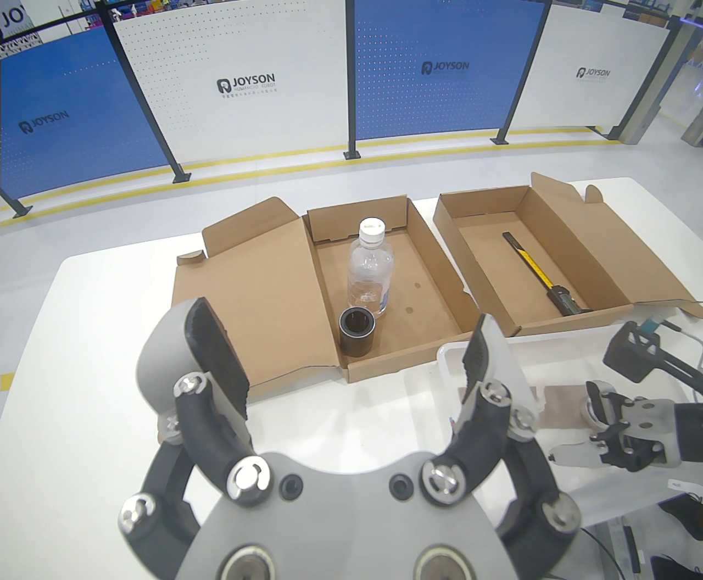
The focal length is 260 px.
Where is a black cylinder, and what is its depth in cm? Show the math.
Location: (357, 323)
Endpoints: (340, 332), (373, 332)
Span in the image = 373 − 340 = 33 px
Actual span ≈ 4.5 cm
Distance from the camera = focal length × actual span / span in the image = 260 × 4.5 / 33 = 35.5 cm
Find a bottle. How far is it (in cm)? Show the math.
Location: (369, 271)
Endpoints: (348, 264), (392, 269)
Span in the image = √((392 − 348)² + (269 − 264)²) = 44 px
Actual span ≈ 5.9 cm
Distance from the camera = focal length × actual span / span in the image = 260 × 5.9 / 44 = 34.9 cm
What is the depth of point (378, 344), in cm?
42.3
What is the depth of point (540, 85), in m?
2.127
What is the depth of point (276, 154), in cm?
227.0
